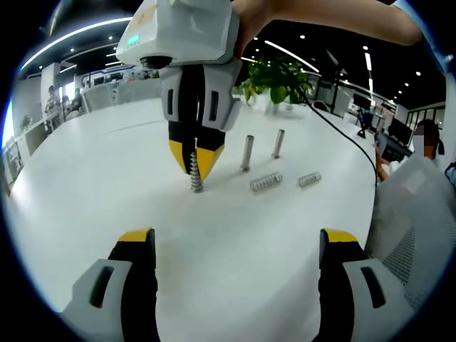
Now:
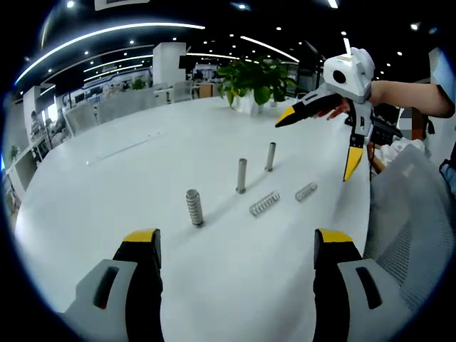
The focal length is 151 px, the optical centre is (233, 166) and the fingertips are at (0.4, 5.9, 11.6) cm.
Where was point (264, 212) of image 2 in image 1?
[265, 190]
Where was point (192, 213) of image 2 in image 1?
[193, 177]
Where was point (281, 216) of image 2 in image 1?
[282, 197]
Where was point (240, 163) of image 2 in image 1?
[247, 139]
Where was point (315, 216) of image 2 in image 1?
[316, 204]
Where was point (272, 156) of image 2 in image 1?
[280, 143]
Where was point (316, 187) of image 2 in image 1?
[320, 178]
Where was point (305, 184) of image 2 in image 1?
[309, 172]
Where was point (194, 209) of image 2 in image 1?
[196, 173]
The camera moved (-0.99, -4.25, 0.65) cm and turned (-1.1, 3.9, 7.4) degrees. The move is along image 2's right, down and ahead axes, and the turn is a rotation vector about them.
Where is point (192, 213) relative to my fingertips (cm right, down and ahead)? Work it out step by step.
In image 1: (193, 177)
Lens distortion: too large to triangulate
Estimated depth ≈ 17.1 cm
Right of the camera ≈ -5.1 cm
Down from the camera ≈ 5.6 cm
Offset = (right, down, depth) − fingertips = (-5.1, 5.6, 17.1) − (0.4, 5.9, 11.6) = (-5.5, -0.3, 5.5) cm
Between the fingers? no
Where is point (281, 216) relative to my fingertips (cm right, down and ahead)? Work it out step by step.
In image 1: (282, 197)
Lens distortion: too large to triangulate
Estimated depth ≈ 20.5 cm
Right of the camera ≈ 7.0 cm
Down from the camera ≈ 7.4 cm
Offset = (right, down, depth) − fingertips = (7.0, 7.4, 20.5) − (0.4, 5.9, 11.6) = (6.6, 1.5, 8.9) cm
Between the fingers? no
